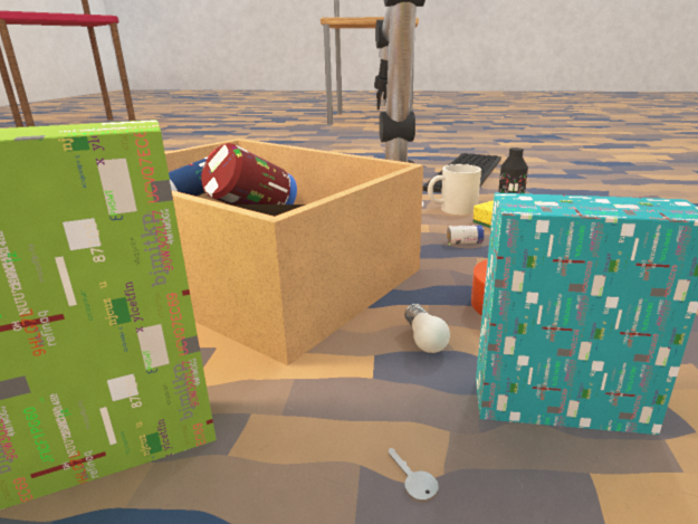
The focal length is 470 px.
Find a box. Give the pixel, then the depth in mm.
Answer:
[56,314], 341 mm

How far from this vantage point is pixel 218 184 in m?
0.632

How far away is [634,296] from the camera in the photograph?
1.197 feet

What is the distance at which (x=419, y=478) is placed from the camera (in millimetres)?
383

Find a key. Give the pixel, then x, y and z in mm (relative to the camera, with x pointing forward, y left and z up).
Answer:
[417, 480], at (381, -56, -177)

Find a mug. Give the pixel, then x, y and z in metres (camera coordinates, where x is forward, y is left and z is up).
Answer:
(458, 189), at (0.965, -0.230, 0.153)

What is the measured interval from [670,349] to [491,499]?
0.638 ft

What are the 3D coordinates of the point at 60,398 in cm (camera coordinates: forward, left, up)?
(36.5, 21.4, -10.1)

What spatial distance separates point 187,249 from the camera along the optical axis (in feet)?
1.884

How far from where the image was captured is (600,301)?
0.372 meters

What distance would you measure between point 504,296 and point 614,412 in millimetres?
157

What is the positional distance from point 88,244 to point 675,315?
0.447 meters

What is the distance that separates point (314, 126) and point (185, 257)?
1699 mm

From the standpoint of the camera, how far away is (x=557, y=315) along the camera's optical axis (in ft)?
1.260

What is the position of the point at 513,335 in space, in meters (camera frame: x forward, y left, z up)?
(0.400, -0.143, -0.064)

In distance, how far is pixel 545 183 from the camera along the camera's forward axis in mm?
1200

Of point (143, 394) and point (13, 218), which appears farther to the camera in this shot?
point (143, 394)

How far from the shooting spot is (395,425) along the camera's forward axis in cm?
44.2

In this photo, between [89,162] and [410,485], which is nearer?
[89,162]

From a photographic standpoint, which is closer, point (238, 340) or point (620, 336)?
point (620, 336)
